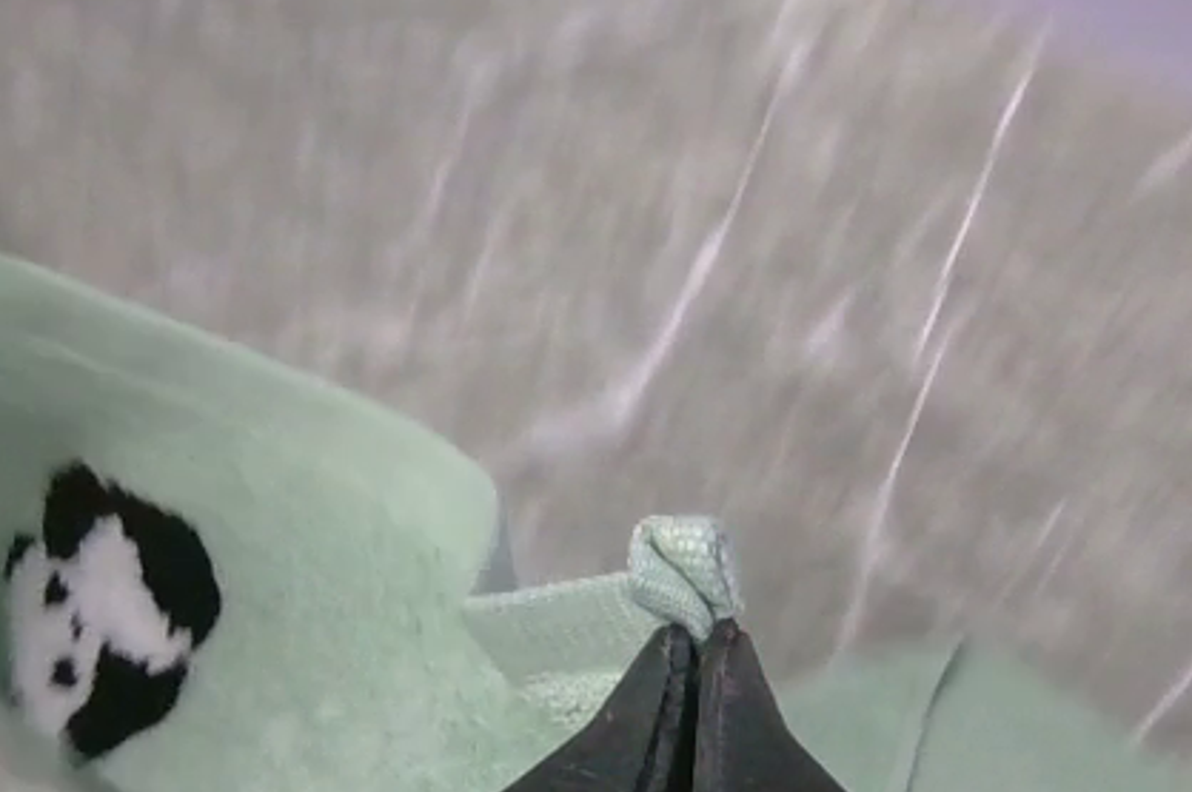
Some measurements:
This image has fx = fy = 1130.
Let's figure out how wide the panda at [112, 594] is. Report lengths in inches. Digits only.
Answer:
2
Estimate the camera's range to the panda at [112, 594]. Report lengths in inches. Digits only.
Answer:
9
